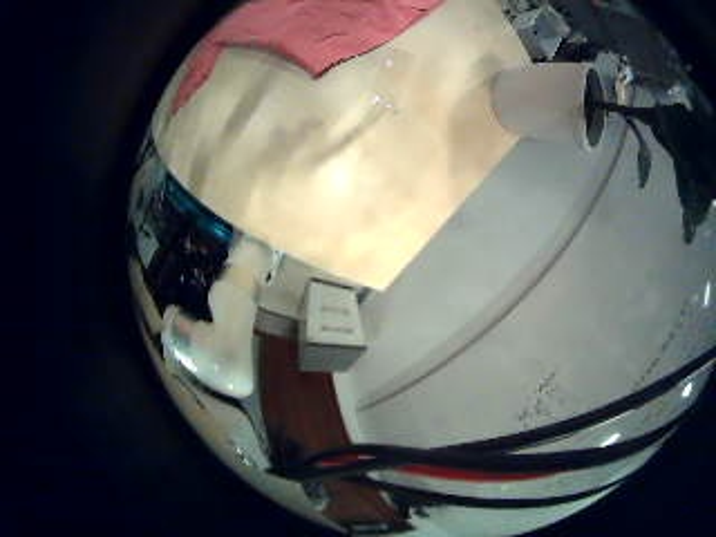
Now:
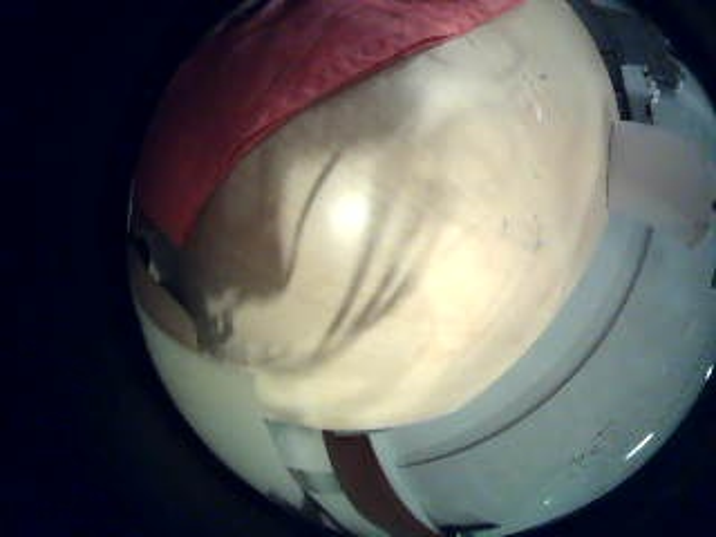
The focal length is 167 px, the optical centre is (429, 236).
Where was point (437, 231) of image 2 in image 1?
[346, 96]
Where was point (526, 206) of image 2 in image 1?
[385, 94]
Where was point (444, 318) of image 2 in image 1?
[348, 132]
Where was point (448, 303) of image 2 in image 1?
[349, 123]
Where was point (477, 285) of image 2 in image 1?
[362, 120]
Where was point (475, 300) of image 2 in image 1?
[362, 128]
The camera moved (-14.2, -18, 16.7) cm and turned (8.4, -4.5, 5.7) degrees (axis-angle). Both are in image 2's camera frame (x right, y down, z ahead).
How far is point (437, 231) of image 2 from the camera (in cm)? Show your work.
Same point in image 1: (346, 96)
Lens distortion: too large to triangulate
Estimated depth ≈ 7.7 cm
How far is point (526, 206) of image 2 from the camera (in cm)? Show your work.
Same point in image 1: (385, 94)
Lens distortion: too large to triangulate
Estimated depth ≈ 9.8 cm
